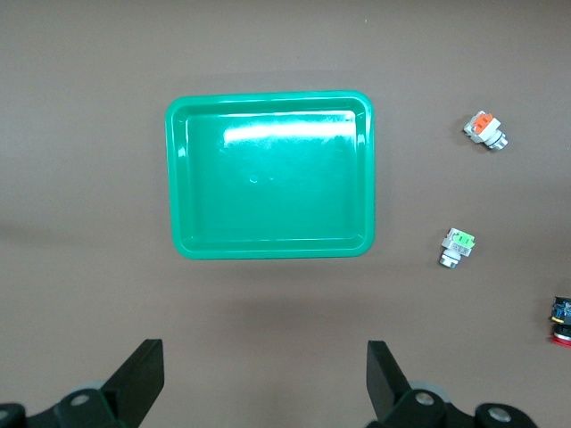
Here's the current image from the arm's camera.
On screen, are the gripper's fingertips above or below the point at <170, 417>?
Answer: above
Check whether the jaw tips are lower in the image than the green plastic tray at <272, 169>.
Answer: yes
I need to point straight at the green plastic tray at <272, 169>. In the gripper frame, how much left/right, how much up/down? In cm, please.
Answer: left: 1.7 centimetres, up: 10.6 centimetres
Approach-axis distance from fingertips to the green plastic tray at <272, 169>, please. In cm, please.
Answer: about 42.5 centimetres
